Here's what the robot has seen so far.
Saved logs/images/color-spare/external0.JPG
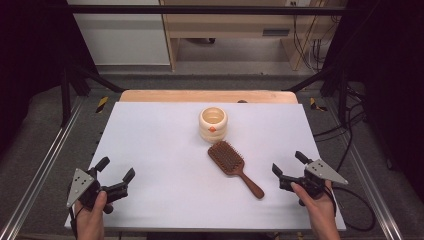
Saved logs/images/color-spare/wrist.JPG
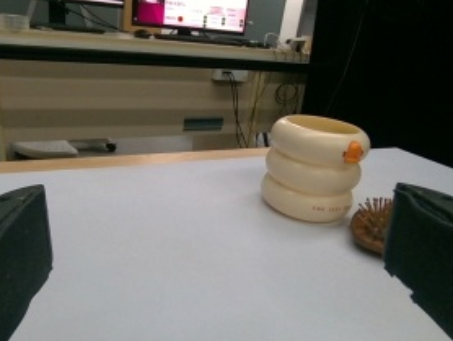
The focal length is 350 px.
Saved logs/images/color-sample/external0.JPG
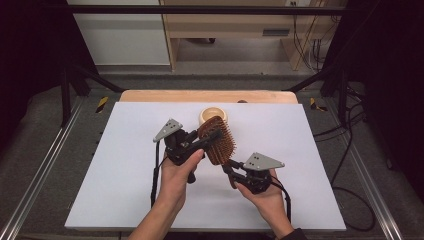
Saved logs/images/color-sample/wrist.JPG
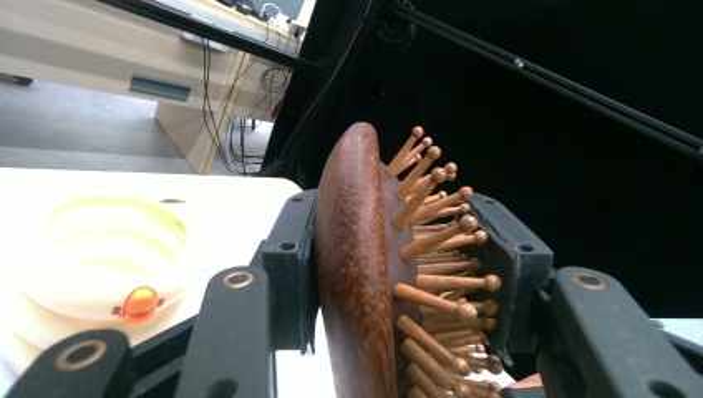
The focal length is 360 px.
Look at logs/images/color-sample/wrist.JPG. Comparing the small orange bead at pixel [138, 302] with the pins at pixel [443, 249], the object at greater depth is the small orange bead.
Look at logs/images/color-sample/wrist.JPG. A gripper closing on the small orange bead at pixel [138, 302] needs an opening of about 18 millimeters.
